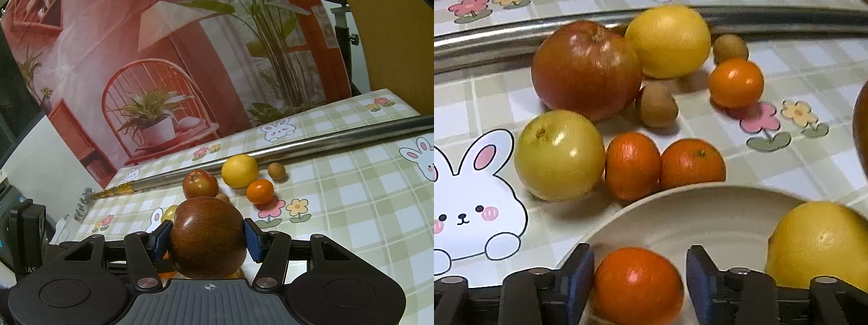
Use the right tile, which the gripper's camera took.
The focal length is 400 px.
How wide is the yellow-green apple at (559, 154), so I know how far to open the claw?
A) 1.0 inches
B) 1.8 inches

B)

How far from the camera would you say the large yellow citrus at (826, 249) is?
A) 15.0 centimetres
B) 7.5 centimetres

A)

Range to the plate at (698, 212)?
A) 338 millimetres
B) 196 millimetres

B)

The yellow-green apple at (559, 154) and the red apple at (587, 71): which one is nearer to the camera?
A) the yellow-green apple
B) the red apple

A)

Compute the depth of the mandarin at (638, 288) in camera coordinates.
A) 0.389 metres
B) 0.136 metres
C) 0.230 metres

B)

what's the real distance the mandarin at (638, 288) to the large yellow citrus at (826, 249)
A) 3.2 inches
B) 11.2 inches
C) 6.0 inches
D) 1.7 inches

A)

